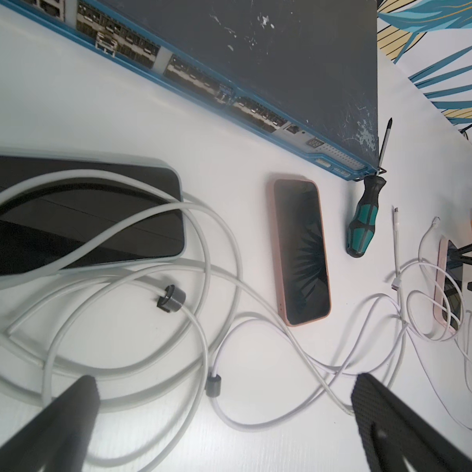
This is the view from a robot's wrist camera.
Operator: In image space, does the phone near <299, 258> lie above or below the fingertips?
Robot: above
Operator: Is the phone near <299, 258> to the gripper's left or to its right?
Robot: right
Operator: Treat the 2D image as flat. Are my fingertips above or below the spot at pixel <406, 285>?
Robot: below
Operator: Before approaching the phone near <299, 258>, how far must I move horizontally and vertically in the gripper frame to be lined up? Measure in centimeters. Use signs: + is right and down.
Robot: [8, 6]
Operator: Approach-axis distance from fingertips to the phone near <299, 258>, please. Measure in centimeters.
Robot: 18
